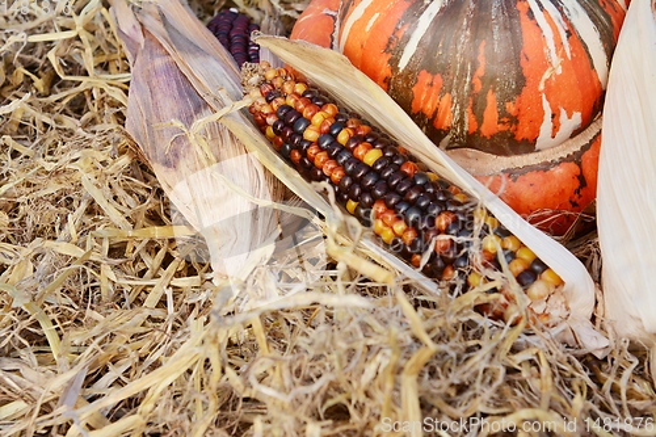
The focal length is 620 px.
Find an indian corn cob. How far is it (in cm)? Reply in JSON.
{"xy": [394, 190], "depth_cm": 23.2}
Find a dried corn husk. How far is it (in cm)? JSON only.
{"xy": [442, 166], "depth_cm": 23.8}
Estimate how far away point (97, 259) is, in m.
0.25
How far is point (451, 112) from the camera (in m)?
0.24
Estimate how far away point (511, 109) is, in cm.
23.2
